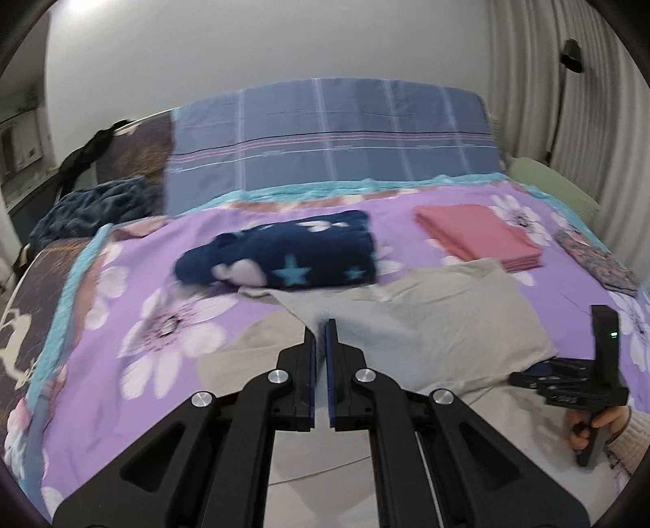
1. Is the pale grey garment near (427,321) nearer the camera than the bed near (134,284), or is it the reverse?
The pale grey garment
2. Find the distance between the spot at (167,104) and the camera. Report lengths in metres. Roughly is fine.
0.79 metres
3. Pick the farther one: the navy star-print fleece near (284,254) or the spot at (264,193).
The spot at (264,193)
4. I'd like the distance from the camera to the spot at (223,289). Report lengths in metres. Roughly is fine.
0.43 metres
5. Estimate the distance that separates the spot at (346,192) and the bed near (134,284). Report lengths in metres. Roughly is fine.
0.66 metres
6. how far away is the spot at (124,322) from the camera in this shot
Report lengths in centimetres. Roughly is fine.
34 centimetres
